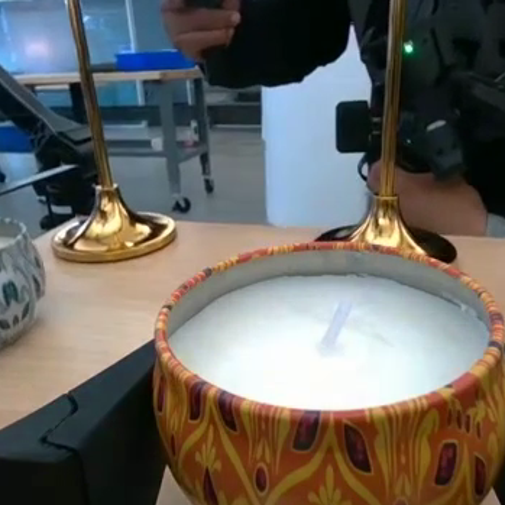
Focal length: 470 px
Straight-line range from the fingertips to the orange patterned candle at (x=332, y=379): 33 millimetres.
